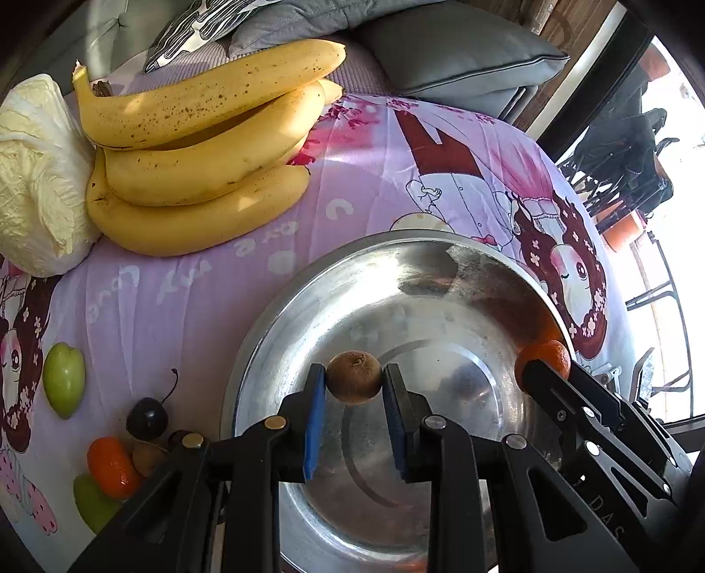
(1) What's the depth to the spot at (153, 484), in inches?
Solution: Estimated at 2 inches.
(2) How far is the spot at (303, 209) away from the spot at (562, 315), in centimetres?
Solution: roughly 24 centimetres
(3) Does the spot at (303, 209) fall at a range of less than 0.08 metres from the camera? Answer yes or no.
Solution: No
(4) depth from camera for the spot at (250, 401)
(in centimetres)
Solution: 12 centimetres from the camera.
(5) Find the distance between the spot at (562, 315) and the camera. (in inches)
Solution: Close to 8 inches.
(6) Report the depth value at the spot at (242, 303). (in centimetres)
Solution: About 16 centimetres from the camera.
